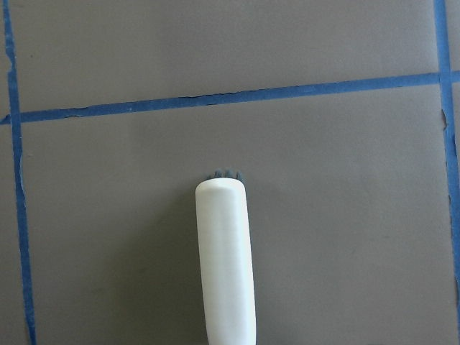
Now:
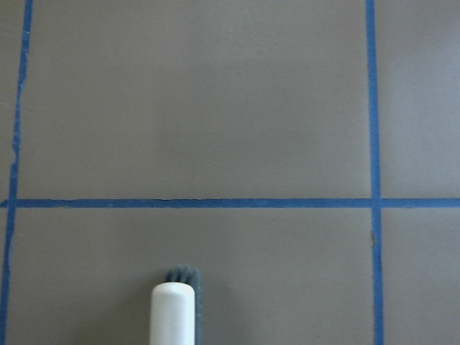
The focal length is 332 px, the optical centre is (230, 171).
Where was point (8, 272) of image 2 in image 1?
[22, 196]
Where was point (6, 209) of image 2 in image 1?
[10, 125]
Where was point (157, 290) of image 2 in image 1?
[202, 188]
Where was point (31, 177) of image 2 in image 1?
[33, 86]
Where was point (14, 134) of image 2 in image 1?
[6, 36]
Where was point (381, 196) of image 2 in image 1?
[451, 69]
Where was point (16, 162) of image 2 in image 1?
[13, 70]
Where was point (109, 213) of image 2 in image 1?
[130, 118]
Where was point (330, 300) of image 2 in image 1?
[397, 193]
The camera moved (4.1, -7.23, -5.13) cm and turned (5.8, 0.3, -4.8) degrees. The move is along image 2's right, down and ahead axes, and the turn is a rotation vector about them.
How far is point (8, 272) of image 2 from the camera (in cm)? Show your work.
In image 1: (22, 196)
Lens distortion: small
With the camera's turn undone = (22, 196) rotated by (-5.8, -0.3, 4.8) degrees = (15, 212)
Shift in y = 212 - 272 = -60 px
Pixels from centre = 212 - 171 = 41 px
Depth = (focal length × move down - pixels from centre × move ahead) / shift = (332 × (-7.23) - 41 × (-5.13)) / (-60) = (-2400.36 - (-210.33)) / (-60) = -2190.03 / (-60) = 36.5 cm
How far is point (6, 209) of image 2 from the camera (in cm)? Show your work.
In image 1: (10, 125)
Lens distortion: small
With the camera's turn undone = (10, 125) rotated by (-5.8, -0.3, 4.8) degrees = (13, 141)
Shift in y = 141 - 209 = -68 px
Pixels from centre = 141 - 171 = -30 px
Depth = (focal length × move down - pixels from centre × move ahead) / shift = (332 × (-7.23) - (-30) × (-5.13)) / (-68) = (-2400.36 - 153.9) / (-68) = -2554.26 / (-68) = 37.6 cm
